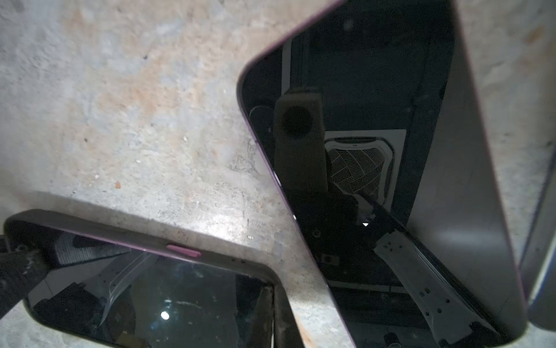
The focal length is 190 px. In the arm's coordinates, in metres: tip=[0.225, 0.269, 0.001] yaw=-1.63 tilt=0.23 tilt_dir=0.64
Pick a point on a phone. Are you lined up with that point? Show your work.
Phone: at (128, 289)
Going straight down, the gripper lands at: (266, 294)
Offset right in the image: about -0.078 m
Offset up in the image: about -0.006 m, ignoring height (the point only appears above the landing spot because of the viewpoint)
Image right, in the arm's axes = (cos(yaw), sin(yaw)) = (cos(-1.63), sin(-1.63)) = (-0.059, -0.998)
Image up, in the arm's axes = (-sin(yaw), cos(yaw)) = (0.998, -0.059)
Move = offset right * image right + offset up * image up = -0.078 * (-0.059, -0.998) + (-0.006) * (0.998, -0.059) = (-0.001, 0.078) m
Target = tip + move = (0.225, 0.269) + (-0.001, 0.078) = (0.224, 0.347) m
Length of the move = sqrt((-0.001)^2 + 0.078^2) = 0.078 m
Lined up (within 0.02 m)? 0.078 >= 0.02, so no
